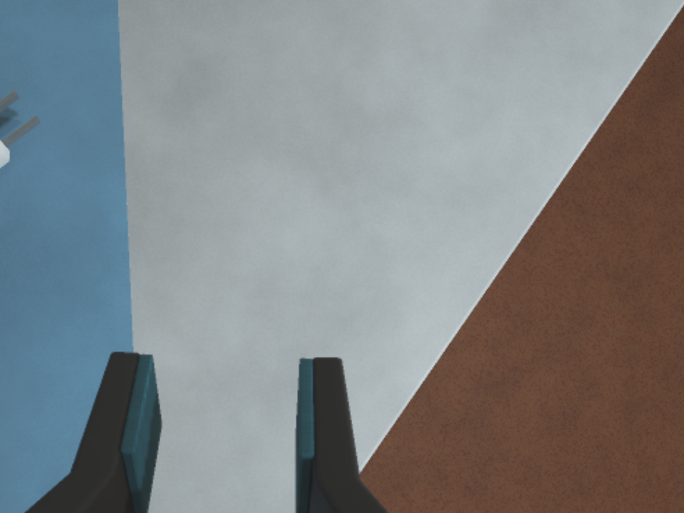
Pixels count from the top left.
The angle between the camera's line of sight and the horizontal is 76 degrees.
